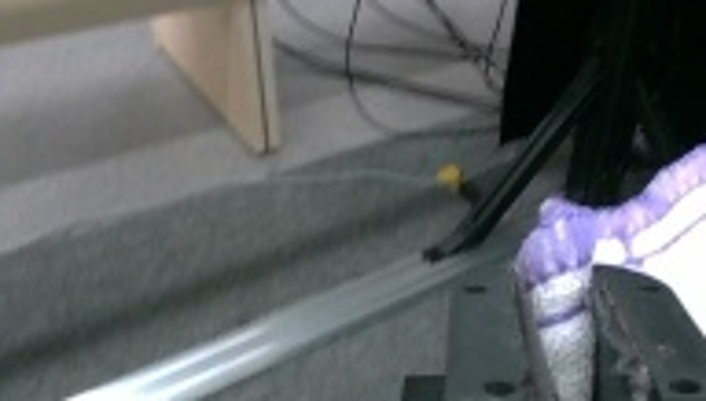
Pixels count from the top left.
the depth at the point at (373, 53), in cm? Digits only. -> 202.7
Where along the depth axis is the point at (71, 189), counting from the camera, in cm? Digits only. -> 158.1
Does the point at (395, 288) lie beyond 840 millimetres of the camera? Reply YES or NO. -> YES
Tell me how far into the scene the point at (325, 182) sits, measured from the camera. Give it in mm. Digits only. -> 1597
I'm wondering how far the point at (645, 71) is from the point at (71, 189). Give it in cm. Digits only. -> 105.3
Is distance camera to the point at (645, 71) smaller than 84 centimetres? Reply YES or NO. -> NO
